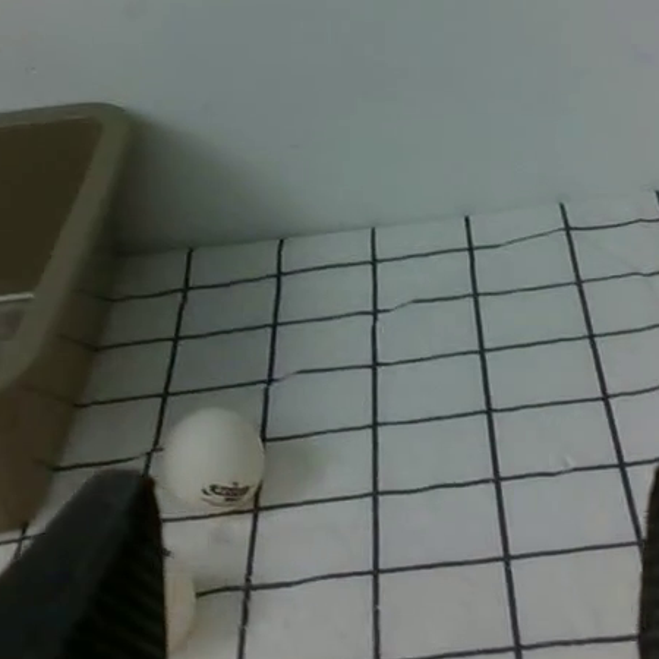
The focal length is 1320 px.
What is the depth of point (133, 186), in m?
0.692
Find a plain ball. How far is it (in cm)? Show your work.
Position in the image: (213, 447)
Edge pixels: (165, 451), (262, 465)
Apparent size = sqrt((262 - 165)^2 + (465 - 451)^2) = 98 px
Real size: about 3.9 cm
Depth = focal length * real size / apparent size = 1320 * 3.9 / 98 = 52.5 cm
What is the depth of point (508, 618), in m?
0.465
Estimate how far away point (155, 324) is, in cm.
65.6
